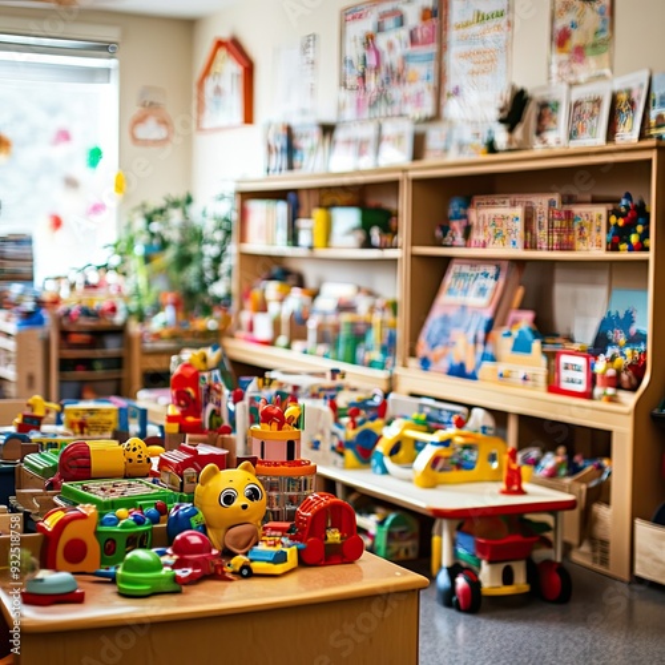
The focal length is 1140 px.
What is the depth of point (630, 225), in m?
3.94
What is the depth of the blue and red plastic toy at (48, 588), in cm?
194.5
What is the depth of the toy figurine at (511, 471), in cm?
372.9
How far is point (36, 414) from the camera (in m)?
3.32
